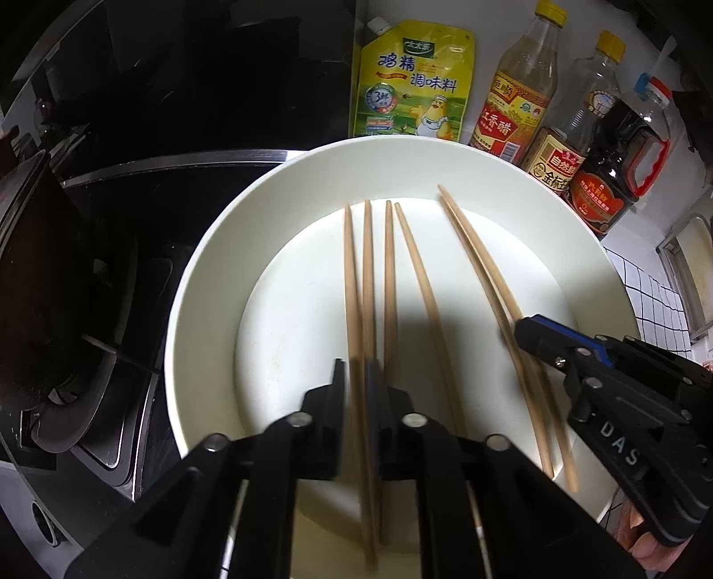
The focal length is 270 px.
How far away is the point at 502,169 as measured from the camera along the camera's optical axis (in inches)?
6.88

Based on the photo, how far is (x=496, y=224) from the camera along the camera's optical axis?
0.21 metres

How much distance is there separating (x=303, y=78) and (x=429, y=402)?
28.4 cm

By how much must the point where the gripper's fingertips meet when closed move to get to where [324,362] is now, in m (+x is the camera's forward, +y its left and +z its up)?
(0.024, 0.018, -0.002)

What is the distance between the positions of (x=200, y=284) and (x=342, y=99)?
8.39 inches

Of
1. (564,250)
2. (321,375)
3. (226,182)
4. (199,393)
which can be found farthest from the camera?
(226,182)

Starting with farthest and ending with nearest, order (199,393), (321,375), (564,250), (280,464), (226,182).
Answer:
(226,182) → (564,250) → (321,375) → (199,393) → (280,464)

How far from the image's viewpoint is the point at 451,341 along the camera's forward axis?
0.16 metres

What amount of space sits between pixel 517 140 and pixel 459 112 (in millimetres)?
75

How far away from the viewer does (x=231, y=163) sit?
0.27 m

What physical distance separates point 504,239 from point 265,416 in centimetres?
22.4

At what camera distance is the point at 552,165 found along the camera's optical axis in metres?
0.21

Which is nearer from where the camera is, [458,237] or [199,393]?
[199,393]

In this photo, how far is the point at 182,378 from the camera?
95 mm

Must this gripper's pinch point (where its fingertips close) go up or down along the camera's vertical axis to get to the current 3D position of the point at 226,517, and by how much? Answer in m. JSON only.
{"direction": "down", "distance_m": 0.021}

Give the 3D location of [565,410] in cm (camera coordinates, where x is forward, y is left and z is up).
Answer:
(14.1, -15.1, -8.0)

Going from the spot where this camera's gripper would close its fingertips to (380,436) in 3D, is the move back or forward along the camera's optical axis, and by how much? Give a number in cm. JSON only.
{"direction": "back", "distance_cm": 5.9}

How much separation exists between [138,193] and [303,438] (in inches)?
14.65

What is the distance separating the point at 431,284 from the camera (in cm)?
18.1

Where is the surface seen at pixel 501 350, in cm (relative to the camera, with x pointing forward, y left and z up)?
(16.3, -9.8, -3.4)

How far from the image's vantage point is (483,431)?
0.454 ft

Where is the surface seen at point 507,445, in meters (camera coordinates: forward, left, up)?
(0.060, -0.043, -0.041)

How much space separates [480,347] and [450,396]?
0.04 meters

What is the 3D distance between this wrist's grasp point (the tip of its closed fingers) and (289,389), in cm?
4.3

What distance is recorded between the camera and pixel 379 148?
173 millimetres

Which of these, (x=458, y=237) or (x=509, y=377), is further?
(x=458, y=237)
